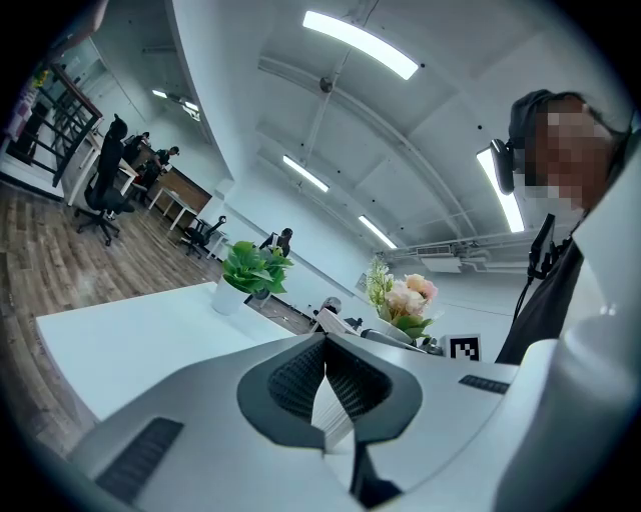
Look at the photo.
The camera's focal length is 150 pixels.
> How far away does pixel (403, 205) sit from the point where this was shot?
3.10 m
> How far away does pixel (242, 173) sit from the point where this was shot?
4.00 m
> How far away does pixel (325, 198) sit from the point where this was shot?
4.21 m
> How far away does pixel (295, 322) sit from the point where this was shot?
3.20 m
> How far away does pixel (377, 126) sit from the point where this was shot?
1.92 m
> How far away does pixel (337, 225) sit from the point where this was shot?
4.60 m
